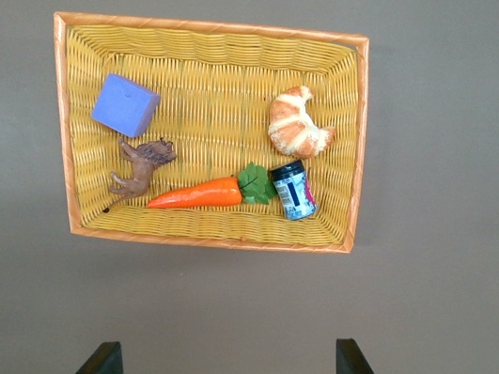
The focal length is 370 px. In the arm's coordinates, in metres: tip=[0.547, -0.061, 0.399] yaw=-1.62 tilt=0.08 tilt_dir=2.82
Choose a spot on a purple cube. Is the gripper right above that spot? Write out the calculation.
Purple cube: pixel (126, 105)
Going straight down, the gripper lands at: (250, 203)
Error right in the picture: about -0.155 m
Error up in the picture: about 0.140 m
Picture right, in the arm's axes = (cos(yaw), sin(yaw)) = (cos(-1.62), sin(-1.62)) = (-0.049, -0.999)
Picture up, in the arm's axes = (-sin(yaw), cos(yaw)) = (0.999, -0.049)
Move = error right * picture right + error up * picture up = -0.155 * (-0.049, -0.999) + 0.140 * (0.999, -0.049) = (0.147, 0.148) m
Goal = tip + move = (0.547, -0.061) + (0.147, 0.148) = (0.694, 0.087) m
Length of the move = sqrt(0.147^2 + 0.148^2) = 0.209 m
Lined up (within 0.02 m)? 0.209 >= 0.02, so no
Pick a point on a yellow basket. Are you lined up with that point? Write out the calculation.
Yellow basket: pixel (218, 74)
Going straight down, the gripper lands at: (250, 203)
Error right in the picture: about -0.042 m
Error up in the picture: about 0.186 m
Picture right, in the arm's axes = (cos(yaw), sin(yaw)) = (cos(-1.62), sin(-1.62)) = (-0.049, -0.999)
Picture up, in the arm's axes = (-sin(yaw), cos(yaw)) = (0.999, -0.049)
Move = error right * picture right + error up * picture up = -0.042 * (-0.049, -0.999) + 0.186 * (0.999, -0.049) = (0.188, 0.033) m
Goal = tip + move = (0.547, -0.061) + (0.188, 0.033) = (0.735, -0.028) m
Length of the move = sqrt(0.188^2 + 0.033^2) = 0.191 m
Lined up (within 0.02 m)? 0.191 >= 0.02, so no
